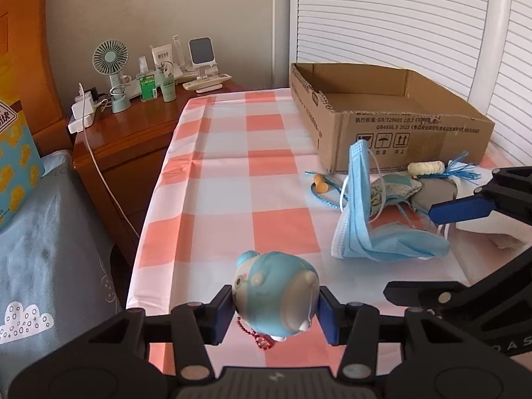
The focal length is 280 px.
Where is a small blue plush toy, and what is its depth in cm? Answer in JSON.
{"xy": [275, 287], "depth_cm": 12.3}
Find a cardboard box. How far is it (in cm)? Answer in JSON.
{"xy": [409, 119], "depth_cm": 25.6}
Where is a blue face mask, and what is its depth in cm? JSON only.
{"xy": [390, 242], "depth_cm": 18.5}
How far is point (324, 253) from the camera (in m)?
0.230
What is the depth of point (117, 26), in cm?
58.9
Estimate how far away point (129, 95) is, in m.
0.660
